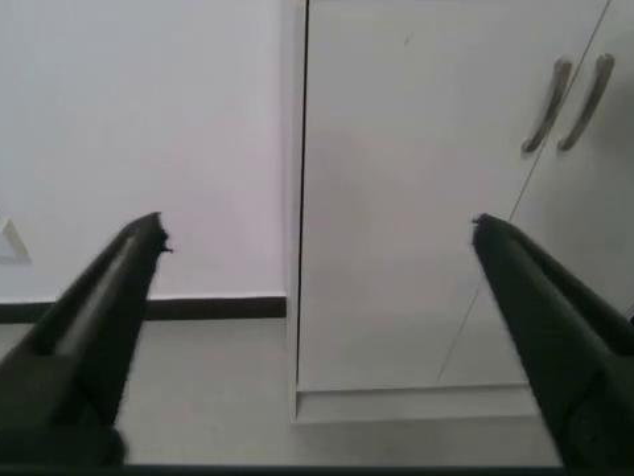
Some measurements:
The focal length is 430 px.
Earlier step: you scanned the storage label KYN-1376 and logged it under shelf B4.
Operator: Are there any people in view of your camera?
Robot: No, nobody is in view.
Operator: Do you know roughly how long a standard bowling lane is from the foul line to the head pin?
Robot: A standard bowling lane is about 18.3 metres, or 60 feet, from the foul line to the head pin.
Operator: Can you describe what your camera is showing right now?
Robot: Two dark gripper fingers frame a view of a pale cabinet with metal handles, next to a plain light wall with a dark baseboard.
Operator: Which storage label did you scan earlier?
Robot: The storage label I scanned was KYN-1376.
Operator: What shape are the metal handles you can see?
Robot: Slightly curved bars.
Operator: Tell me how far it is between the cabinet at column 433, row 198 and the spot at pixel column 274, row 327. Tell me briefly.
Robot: Around 0.625 m.
